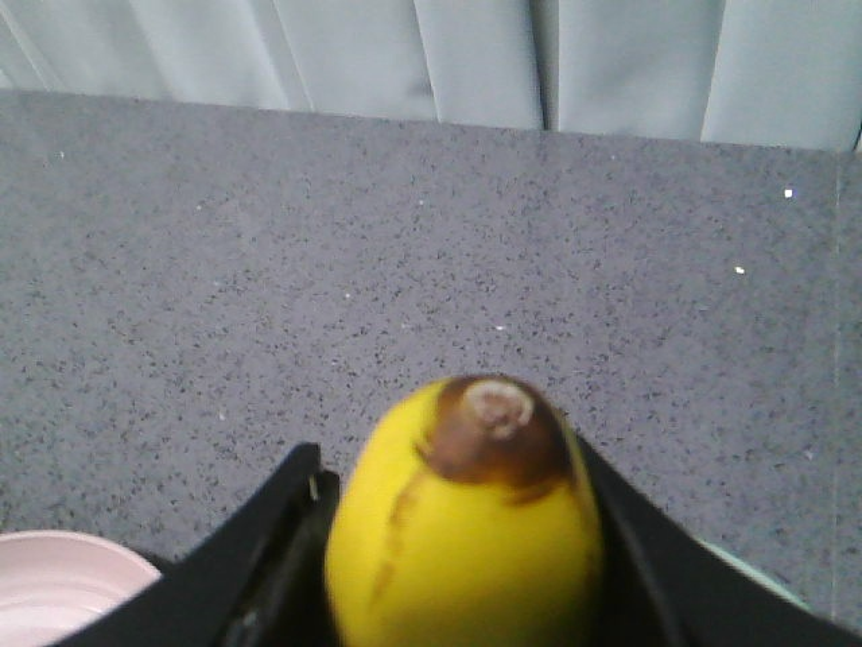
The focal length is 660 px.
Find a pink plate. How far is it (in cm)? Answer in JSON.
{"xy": [61, 578], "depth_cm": 26.5}
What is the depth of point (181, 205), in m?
0.488
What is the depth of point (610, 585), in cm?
7.3
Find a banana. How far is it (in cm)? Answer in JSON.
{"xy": [465, 539], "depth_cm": 7.3}
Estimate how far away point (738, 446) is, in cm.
28.5
